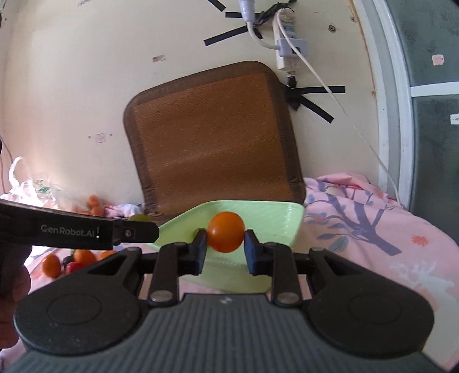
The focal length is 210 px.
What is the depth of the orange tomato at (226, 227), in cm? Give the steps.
True span ≈ 2.8 cm
Opposite edges: (226, 211), (226, 252)
Span in pixels = 252 - 211 = 41 px
Depth = focal length × true span / span in pixels = 210 × 2.8 / 41 = 14.3 cm
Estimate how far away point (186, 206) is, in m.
0.492
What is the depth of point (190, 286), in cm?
22.2
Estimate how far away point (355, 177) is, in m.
0.440
